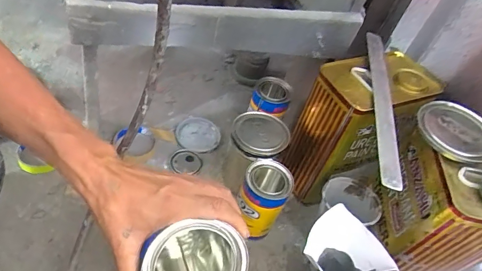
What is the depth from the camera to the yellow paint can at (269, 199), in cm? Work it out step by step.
Opposite edges: (290, 171), (249, 237)
Real span across the view ≈ 12.6 cm
Span in pixels = √((290 − 249)² + (237 − 171)²) = 78 px
Focal length ≈ 370 px
Distance = focal length × real span / span in pixels = 370 × 12.6 / 78 = 59.8 cm
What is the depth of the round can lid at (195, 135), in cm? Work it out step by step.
Opposite edges: (174, 135), (221, 135)
Real span across the view ≈ 9.9 cm
Span in pixels = 221 − 174 = 47 px
Distance = focal length × real span / span in pixels = 370 × 9.9 / 47 = 77.9 cm
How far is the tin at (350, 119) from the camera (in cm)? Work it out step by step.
Opposite edges: (294, 195), (439, 80)
Real span across the view ≈ 31.6 cm
Span in pixels = √((439 − 294)² + (195 − 80)²) = 185 px
Distance = focal length × real span / span in pixels = 370 × 31.6 / 185 = 63.2 cm
